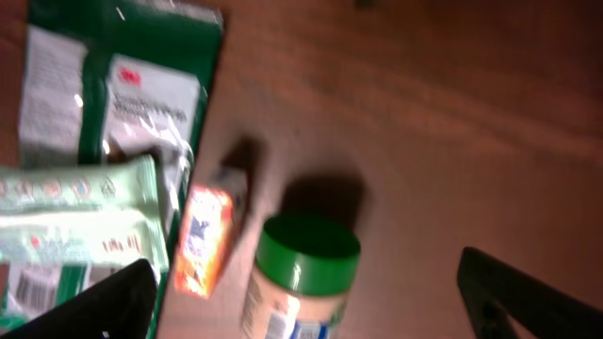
what's the real distance the narrow red stick packet at pixel (210, 227) to the green plastic lid at pixel (308, 249)
Give it in millimetres. A rough figure will do. 61
Does the green plastic lid at pixel (308, 249) stretch wider than 43 mm? yes
The green plastic lid at pixel (308, 249) — depth in millimetres? A rough figure will do. 178
Tell me the distance between the camera and the narrow red stick packet at pixel (210, 227). Give it in millimetres. A rough figure will do. 185
